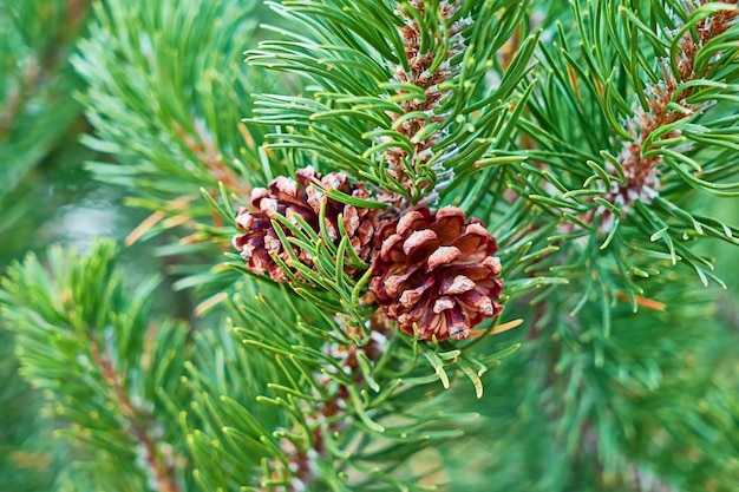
the pine cone at (303,208) maximum length	4.0 centimetres.
